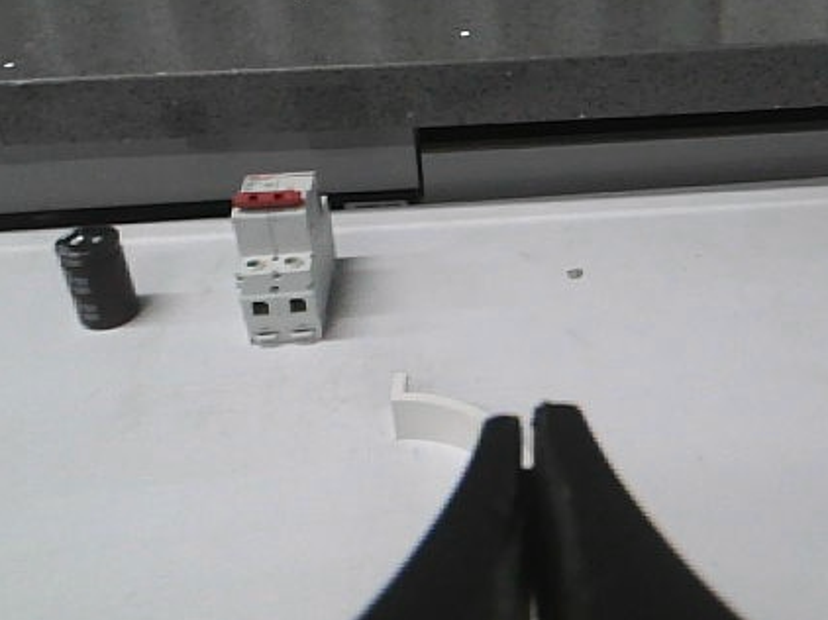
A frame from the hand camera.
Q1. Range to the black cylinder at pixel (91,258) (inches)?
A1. About 18.2 inches from the camera.

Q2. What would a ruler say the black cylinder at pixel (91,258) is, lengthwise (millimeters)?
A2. It's about 51 millimeters long.

